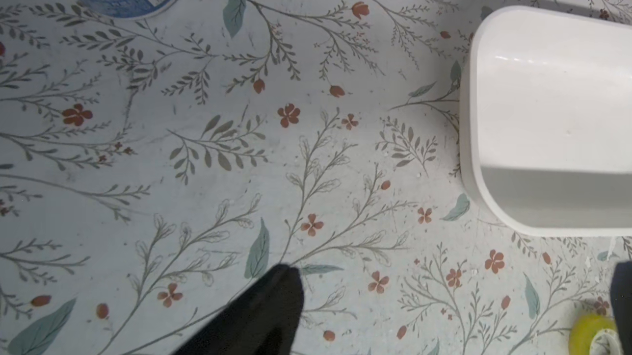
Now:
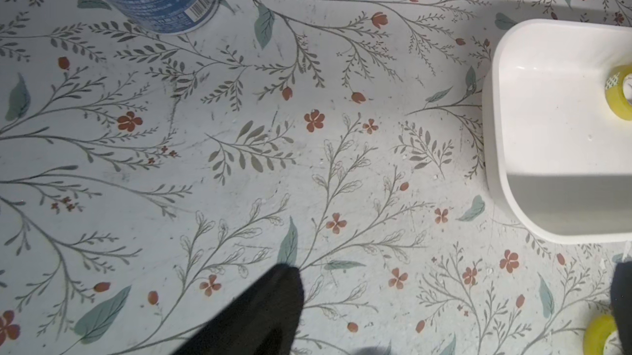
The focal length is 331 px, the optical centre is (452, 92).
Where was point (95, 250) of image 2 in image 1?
[34, 260]
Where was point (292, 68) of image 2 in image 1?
[265, 59]
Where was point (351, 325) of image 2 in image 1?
[327, 334]
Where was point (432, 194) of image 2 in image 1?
[415, 193]
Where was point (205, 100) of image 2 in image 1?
[166, 92]
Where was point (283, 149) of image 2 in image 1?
[254, 146]
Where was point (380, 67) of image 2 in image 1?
[360, 60]
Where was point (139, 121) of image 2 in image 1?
[88, 114]
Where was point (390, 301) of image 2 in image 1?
[370, 307]
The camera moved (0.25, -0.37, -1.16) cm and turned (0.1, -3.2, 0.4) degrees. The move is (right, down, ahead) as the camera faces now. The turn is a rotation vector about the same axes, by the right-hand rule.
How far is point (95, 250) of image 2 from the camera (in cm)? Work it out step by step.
Match in image 1: (34, 260)
Lens distortion: small, but non-square pixels can throw off triangulation
Depth by eye ~ 21.9 cm
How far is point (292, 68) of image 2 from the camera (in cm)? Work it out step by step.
Match in image 1: (265, 59)
Lens distortion: small
Without the rotation = (265, 59) rotated by (-0.1, 3.2, -0.4) degrees = (288, 62)
Shift in y = 62 - 68 = -6 px, too small to triangulate
Depth by eye ~ 28.3 cm
